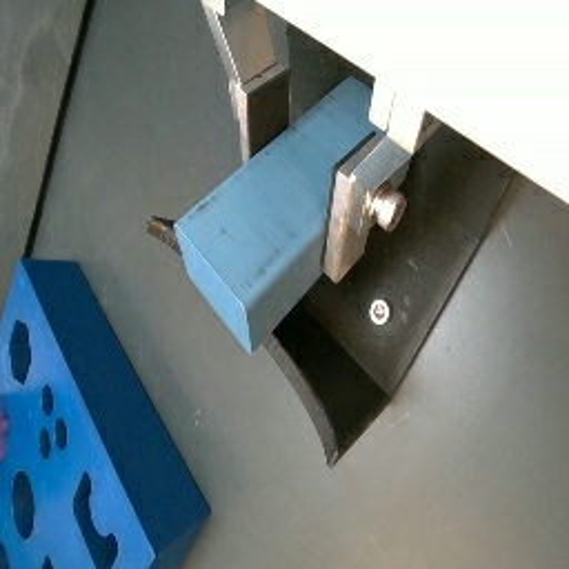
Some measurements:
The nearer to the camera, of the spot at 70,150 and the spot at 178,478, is the spot at 178,478.
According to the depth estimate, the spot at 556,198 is 147 mm from the camera.
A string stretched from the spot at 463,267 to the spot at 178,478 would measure 212 mm.
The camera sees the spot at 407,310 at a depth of 172 mm.
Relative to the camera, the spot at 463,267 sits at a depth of 159 mm.
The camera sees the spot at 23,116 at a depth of 343 mm.
